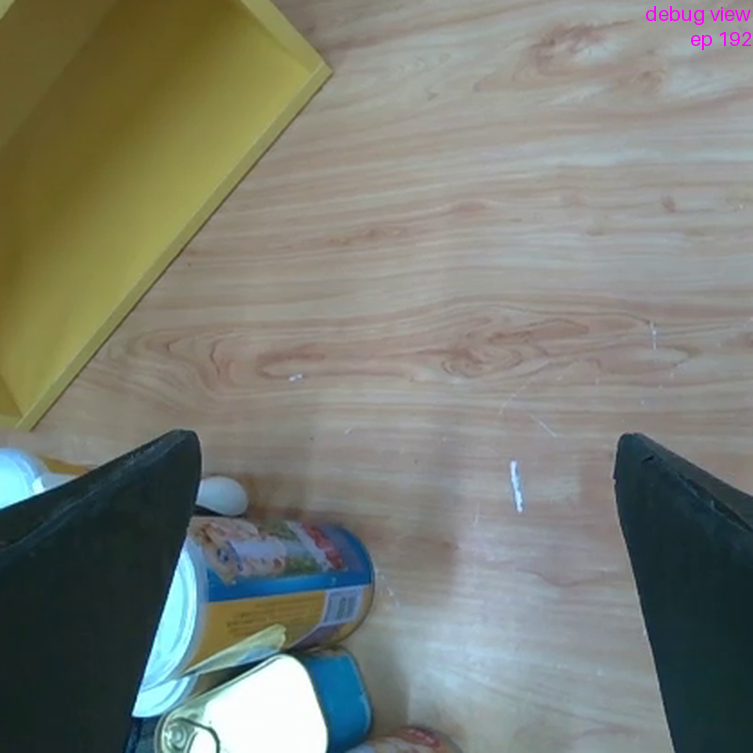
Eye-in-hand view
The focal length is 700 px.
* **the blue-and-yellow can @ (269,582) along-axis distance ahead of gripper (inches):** 1.5
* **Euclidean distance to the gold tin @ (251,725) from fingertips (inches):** 10.2
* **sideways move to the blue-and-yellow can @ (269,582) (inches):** left: 2.5
